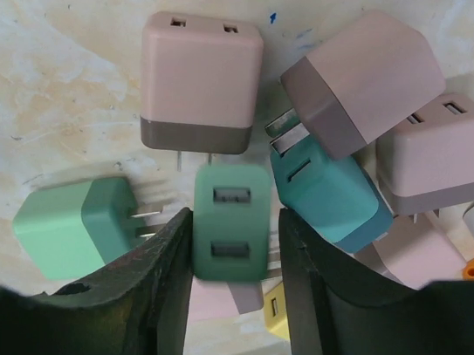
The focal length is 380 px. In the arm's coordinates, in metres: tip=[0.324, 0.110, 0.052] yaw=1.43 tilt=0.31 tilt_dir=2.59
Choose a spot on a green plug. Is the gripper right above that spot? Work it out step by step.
Green plug: pixel (232, 187)
Going straight down, the gripper lands at: (239, 211)
Gap right in the image ≈ -0.004 m
Gap up in the image ≈ 0.019 m
Image right, in the arm's axes = (cos(yaw), sin(yaw)) = (cos(1.43), sin(1.43)) = (0.140, 0.990)
Image up, in the arm's axes = (-sin(yaw), cos(yaw)) = (-0.990, 0.140)
Move = gap right × image right + gap up × image up = -0.004 × (0.140, 0.990) + 0.019 × (-0.990, 0.140) = (-0.019, -0.001) m
Target = tip + move = (0.324, 0.110) + (-0.019, -0.001) = (0.305, 0.109) m
Length of the move = √((-0.019)² + (-0.001)²) = 0.019 m
Lined up (within 0.02 m)? 0.019 < 0.02, so yes
